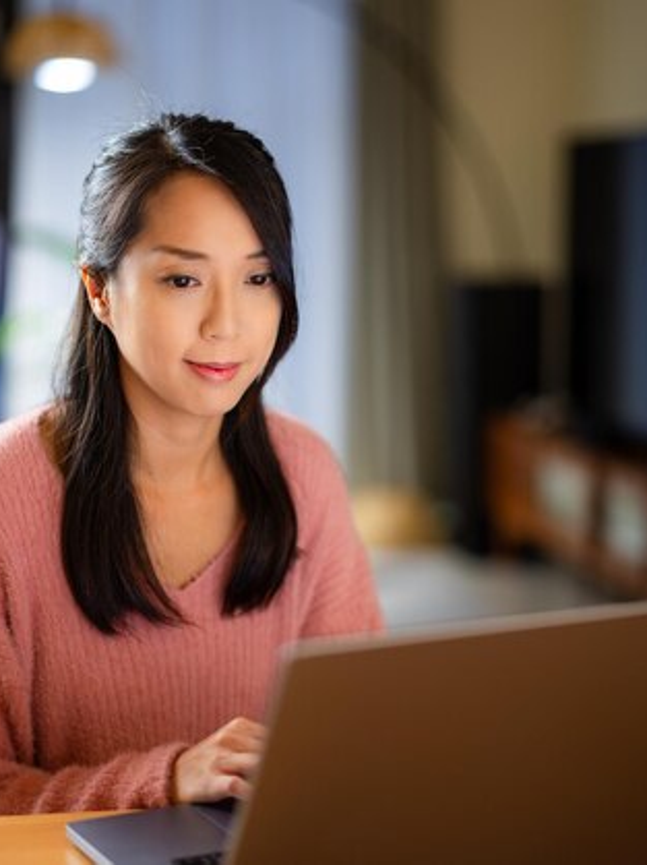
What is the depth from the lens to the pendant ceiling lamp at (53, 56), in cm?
414.1
